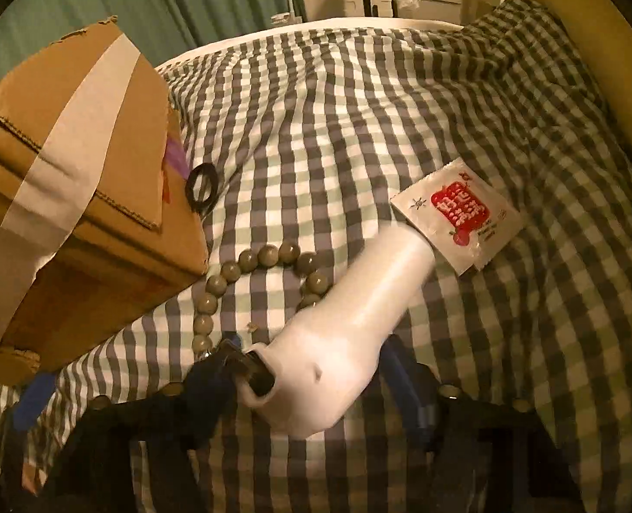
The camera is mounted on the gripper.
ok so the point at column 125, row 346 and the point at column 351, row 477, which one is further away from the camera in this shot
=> The point at column 125, row 346
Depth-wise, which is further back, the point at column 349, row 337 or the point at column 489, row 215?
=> The point at column 489, row 215
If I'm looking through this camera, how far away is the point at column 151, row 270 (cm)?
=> 11.5 cm
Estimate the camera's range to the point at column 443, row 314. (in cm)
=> 11.6 cm
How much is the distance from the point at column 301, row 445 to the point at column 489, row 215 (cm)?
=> 15.6 cm
